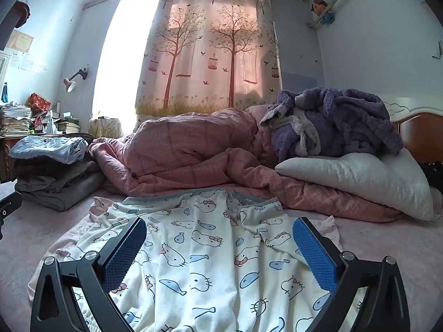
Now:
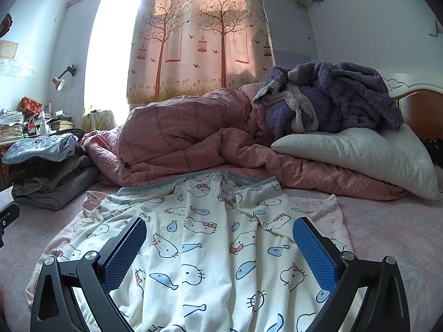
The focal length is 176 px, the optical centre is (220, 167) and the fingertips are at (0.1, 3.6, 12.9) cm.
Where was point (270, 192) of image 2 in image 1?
[272, 212]
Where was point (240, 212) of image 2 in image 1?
[244, 229]
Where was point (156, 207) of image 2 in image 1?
[163, 218]
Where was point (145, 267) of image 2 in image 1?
[155, 274]
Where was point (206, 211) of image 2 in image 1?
[212, 226]
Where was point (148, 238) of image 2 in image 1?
[156, 246]
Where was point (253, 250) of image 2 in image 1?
[256, 263]
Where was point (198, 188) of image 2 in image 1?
[204, 203]
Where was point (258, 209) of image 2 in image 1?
[261, 226]
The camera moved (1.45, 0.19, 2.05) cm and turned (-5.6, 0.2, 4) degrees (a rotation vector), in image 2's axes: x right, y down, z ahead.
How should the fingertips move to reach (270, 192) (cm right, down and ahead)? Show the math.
In image 1: (272, 212)
Lens distortion: small
Without the rotation = (272, 212) rotated by (5.6, -0.2, -4) degrees = (273, 190)
Parallax in x = 273 - 270 = 3 px, too small to triangulate
Depth ≈ 34.1 cm
Right of the camera ≈ 10.0 cm
Down from the camera ≈ 5.1 cm
Offset = (right, down, depth) - fingertips = (10.0, 5.1, 34.1) - (0.1, 3.6, 12.9) = (9.9, 1.5, 21.2) cm
Would closing now pinch that exact spot? no
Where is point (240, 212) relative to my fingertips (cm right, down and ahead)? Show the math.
In image 1: (244, 229)
Lens distortion: small
Without the rotation = (244, 229) rotated by (5.6, -0.2, -4) degrees = (246, 209)
Parallax in x = 246 - 240 = 6 px, too small to triangulate
Depth ≈ 28.3 cm
Right of the camera ≈ 3.4 cm
Down from the camera ≈ 7.5 cm
Offset = (right, down, depth) - fingertips = (3.4, 7.5, 28.3) - (0.1, 3.6, 12.9) = (3.3, 3.9, 15.4) cm
Would closing now pinch that exact spot? no
